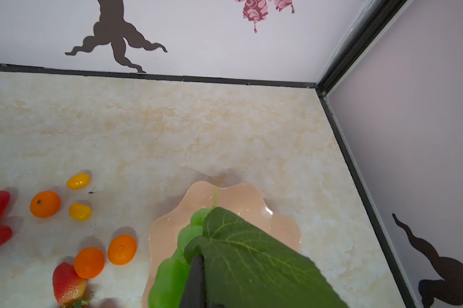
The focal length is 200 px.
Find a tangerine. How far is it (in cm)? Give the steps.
Location: (121, 252)
Endpoints: (109, 245), (134, 254)
Size in the image = √((134 − 109)² + (254 − 245)²) = 27 px
Physical size ≈ 4.3 cm
Distance from the camera = focal length × physical size ÷ size in the image = 200 × 4.3 ÷ 27 = 31.9 cm
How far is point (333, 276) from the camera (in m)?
0.366
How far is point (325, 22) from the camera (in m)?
0.490
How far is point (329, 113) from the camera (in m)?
0.577
